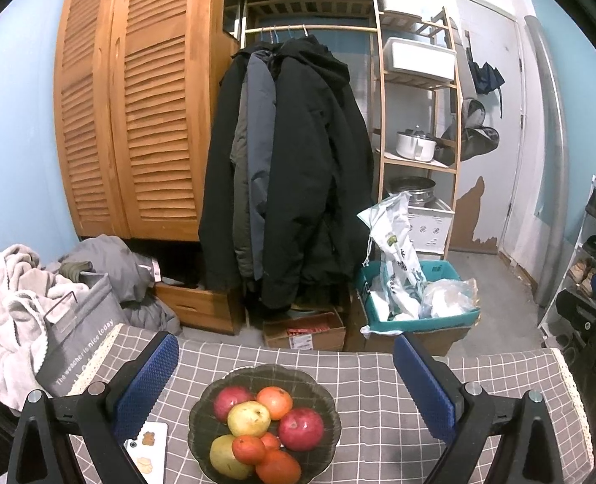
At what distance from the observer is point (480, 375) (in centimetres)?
40.0

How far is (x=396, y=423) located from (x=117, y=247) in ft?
3.013

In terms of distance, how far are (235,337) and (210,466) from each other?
0.742 metres

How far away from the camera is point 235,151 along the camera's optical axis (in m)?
0.608

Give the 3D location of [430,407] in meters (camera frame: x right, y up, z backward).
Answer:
(0.046, -0.055, -0.066)

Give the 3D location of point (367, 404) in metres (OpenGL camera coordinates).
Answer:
(0.123, -0.277, -0.369)

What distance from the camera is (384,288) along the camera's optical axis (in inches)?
27.17

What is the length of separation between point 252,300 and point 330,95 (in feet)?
2.513

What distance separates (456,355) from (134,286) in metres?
1.275

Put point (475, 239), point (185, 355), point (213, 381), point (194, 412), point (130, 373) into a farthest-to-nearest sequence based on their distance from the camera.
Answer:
1. point (475, 239)
2. point (185, 355)
3. point (213, 381)
4. point (194, 412)
5. point (130, 373)

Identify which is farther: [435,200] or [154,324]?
[435,200]

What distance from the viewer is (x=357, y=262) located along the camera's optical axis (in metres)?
0.730

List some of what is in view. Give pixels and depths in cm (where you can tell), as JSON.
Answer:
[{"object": "white phone", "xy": [146, 452], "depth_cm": 26.2}, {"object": "dark glass bowl", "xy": [265, 431]}]

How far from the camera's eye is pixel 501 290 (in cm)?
124.8

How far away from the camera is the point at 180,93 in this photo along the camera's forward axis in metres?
0.592

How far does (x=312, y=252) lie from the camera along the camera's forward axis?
764 mm

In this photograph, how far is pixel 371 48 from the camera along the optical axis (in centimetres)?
76.6

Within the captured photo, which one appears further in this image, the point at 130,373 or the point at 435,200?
the point at 435,200
